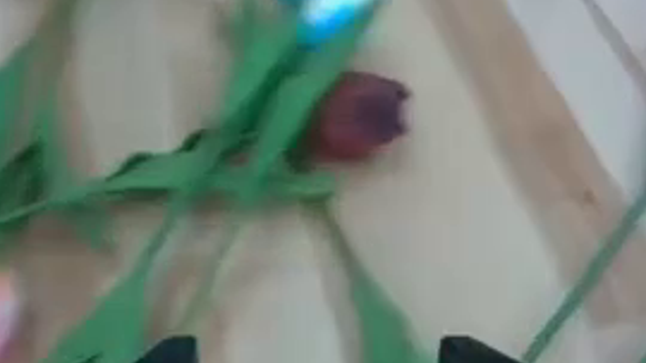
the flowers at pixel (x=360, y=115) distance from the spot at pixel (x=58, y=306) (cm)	14.8
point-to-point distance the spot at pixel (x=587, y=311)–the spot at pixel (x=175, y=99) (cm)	20.9
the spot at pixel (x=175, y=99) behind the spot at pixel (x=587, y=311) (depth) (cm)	7.0
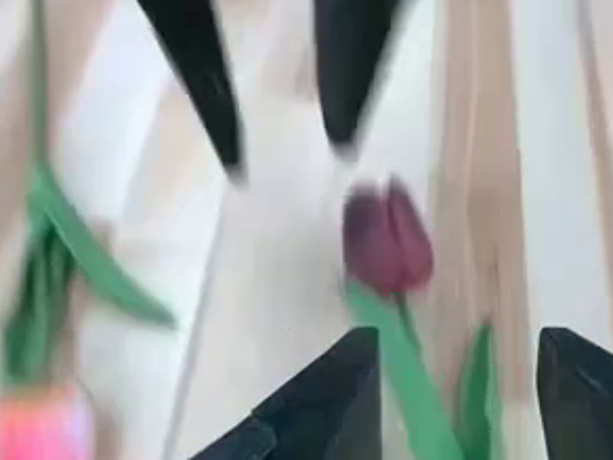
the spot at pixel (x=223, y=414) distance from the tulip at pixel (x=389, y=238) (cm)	8.9
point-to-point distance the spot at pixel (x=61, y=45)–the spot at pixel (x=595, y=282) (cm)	29.5
